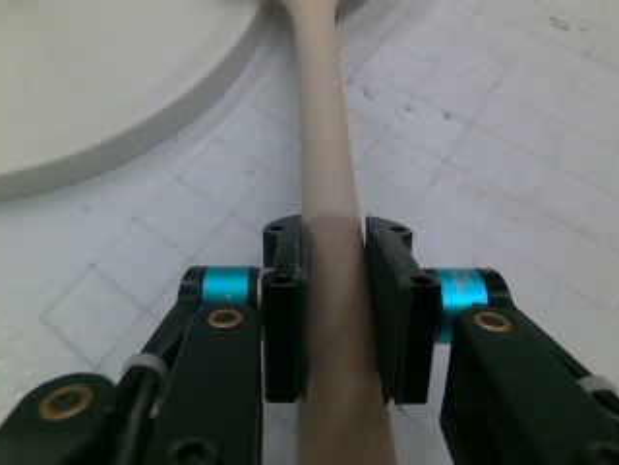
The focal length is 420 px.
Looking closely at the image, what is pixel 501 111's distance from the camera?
0.521 feet

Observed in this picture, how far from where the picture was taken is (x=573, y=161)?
150mm

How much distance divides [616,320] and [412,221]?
0.212ft

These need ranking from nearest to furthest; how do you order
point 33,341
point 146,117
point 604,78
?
point 33,341 → point 146,117 → point 604,78

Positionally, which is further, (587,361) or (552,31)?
(552,31)

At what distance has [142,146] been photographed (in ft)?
0.479

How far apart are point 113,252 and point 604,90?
7.45 inches

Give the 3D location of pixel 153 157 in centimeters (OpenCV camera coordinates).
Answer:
(-5.5, -2.6, 14.7)

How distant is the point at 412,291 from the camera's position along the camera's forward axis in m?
0.072

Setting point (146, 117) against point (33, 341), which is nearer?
point (33, 341)

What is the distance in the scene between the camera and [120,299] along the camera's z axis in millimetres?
125

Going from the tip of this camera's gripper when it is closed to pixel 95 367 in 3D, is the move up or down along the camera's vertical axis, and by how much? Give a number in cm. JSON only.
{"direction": "down", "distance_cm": 3.1}

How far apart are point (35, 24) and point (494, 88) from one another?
0.597 feet

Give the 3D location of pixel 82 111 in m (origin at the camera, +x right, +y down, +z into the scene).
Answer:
(-0.079, -0.042, 0.142)

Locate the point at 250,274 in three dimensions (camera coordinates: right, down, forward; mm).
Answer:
(-12, 8, 82)

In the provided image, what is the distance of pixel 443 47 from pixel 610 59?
2.60 inches

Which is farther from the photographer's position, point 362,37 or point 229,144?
point 362,37

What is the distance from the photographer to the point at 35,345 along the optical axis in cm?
11.8

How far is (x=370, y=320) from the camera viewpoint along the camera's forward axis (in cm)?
9.2

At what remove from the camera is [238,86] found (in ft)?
0.533

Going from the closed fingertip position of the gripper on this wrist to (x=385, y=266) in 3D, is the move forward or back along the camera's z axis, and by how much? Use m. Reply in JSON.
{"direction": "back", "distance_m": 0.029}

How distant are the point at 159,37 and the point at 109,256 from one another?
8.7cm

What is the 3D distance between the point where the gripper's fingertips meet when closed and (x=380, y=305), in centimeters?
2.8

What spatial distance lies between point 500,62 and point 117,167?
0.501 feet

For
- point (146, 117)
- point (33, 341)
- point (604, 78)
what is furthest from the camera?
point (604, 78)

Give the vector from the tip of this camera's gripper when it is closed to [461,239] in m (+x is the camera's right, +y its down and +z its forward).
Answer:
(0.043, -0.005, 0.022)

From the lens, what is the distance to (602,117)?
15.9cm
